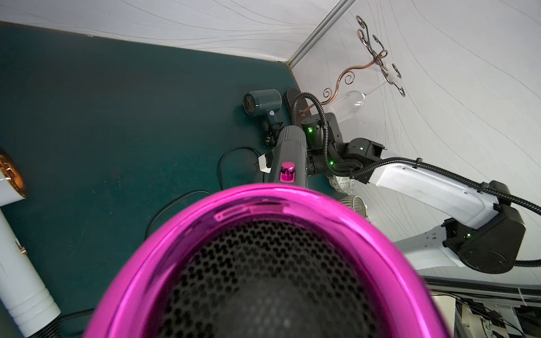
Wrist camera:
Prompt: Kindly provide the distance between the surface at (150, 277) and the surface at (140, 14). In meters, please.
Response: 0.575 m

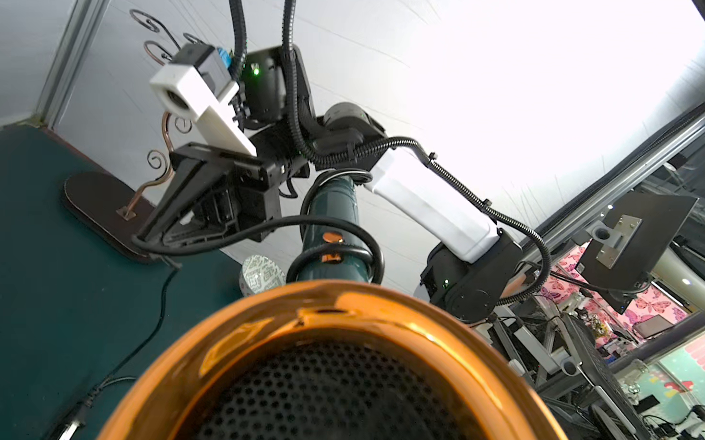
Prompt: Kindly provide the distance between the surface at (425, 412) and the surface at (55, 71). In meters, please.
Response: 0.833 m

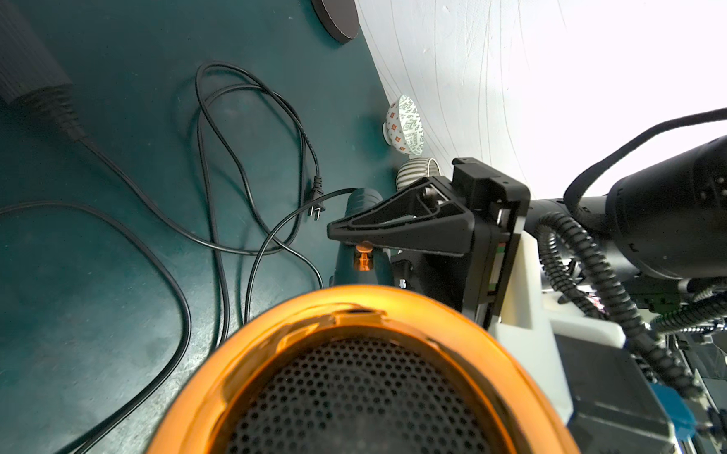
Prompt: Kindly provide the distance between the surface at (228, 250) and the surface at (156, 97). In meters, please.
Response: 0.139 m

